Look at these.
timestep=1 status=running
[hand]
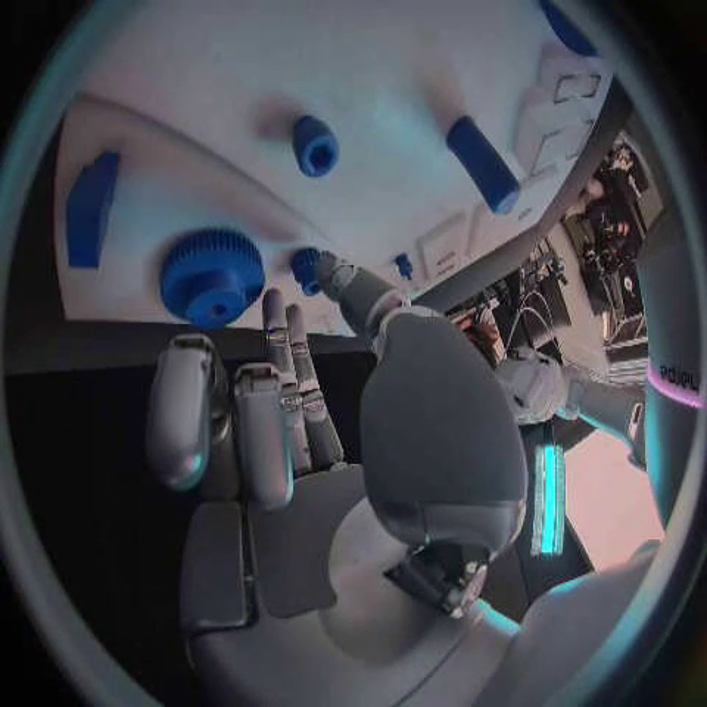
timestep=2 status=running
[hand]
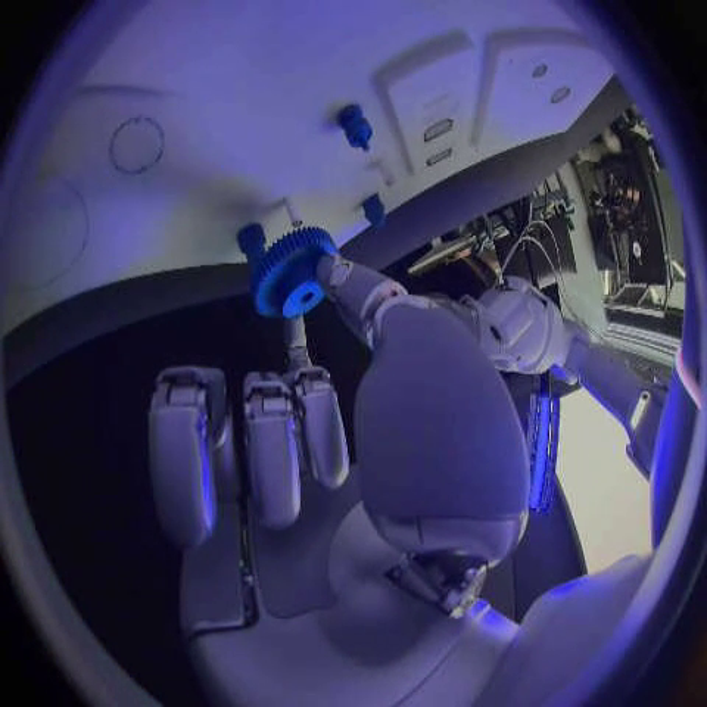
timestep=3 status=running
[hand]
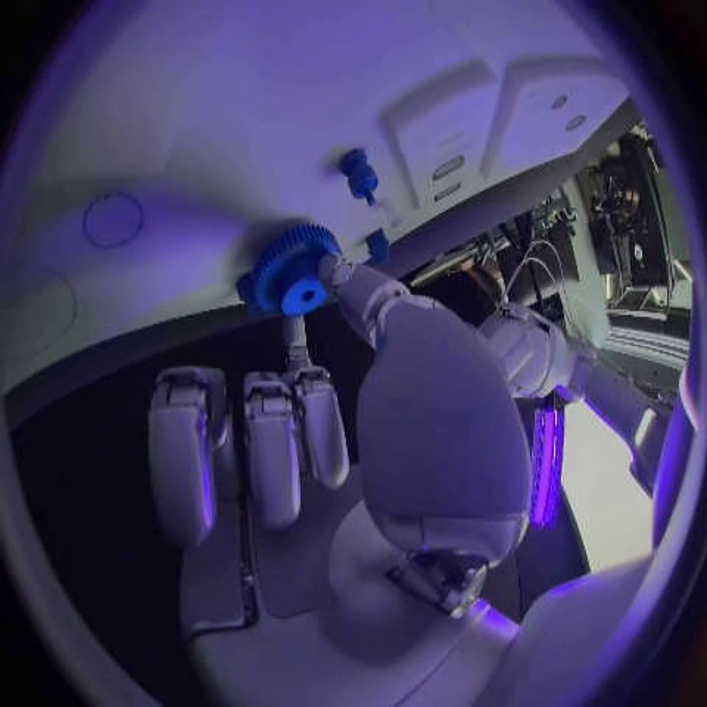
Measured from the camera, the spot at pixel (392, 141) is 7.3 centimetres away.
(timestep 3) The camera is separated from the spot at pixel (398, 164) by 9.1 centimetres.
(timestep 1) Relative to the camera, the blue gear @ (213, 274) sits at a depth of 8.0 centimetres.
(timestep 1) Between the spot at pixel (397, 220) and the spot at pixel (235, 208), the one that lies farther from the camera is the spot at pixel (397, 220).
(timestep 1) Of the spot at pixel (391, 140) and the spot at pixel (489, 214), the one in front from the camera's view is the spot at pixel (391, 140).
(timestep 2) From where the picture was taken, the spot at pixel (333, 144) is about 9.6 centimetres away.
